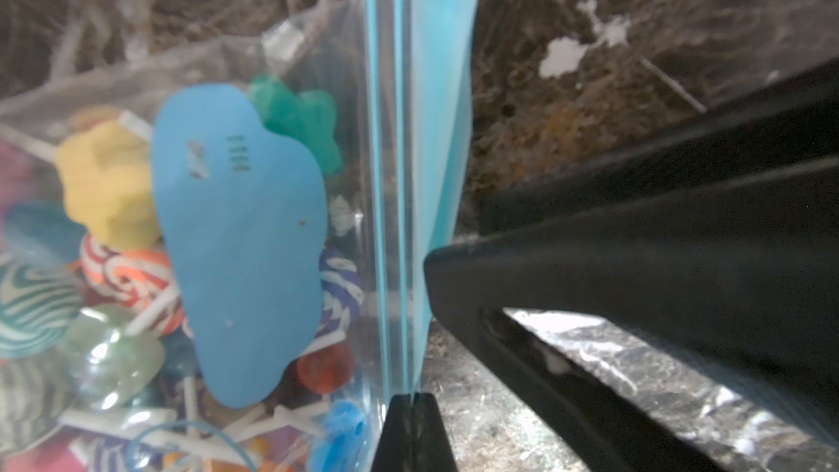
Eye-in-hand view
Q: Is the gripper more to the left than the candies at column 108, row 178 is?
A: no
